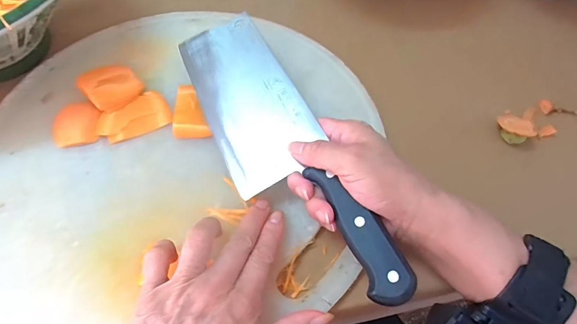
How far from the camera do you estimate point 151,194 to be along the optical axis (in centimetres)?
29.2

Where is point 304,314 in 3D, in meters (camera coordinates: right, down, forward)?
(0.011, 0.099, 0.232)

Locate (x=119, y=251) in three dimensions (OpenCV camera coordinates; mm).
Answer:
(-125, 66, 269)

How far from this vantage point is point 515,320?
22.8 cm

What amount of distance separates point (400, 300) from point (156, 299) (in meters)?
0.149

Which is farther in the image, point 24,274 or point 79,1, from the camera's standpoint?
point 79,1

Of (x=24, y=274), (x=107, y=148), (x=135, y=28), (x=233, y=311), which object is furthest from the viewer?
(x=135, y=28)

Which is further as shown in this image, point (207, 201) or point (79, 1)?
point (79, 1)

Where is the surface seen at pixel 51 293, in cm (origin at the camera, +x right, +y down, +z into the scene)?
(-16.4, 9.1, 25.4)

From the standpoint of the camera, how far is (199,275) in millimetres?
223

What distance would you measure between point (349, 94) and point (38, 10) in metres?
0.267

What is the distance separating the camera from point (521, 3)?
43.9 centimetres

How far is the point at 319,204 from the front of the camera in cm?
25.6

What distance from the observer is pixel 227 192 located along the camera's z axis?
0.294m

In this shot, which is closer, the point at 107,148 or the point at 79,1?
the point at 107,148

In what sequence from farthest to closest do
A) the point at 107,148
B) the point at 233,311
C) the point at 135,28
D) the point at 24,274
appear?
the point at 135,28 → the point at 107,148 → the point at 24,274 → the point at 233,311

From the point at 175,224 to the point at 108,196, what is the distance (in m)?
0.063

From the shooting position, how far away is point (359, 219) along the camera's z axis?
0.244 m

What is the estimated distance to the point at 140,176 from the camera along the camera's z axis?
0.302m

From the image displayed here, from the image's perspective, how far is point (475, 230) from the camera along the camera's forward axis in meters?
0.231

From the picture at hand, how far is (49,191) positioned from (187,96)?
0.453ft

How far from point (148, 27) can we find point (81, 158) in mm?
165

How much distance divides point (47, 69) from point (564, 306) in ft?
1.519
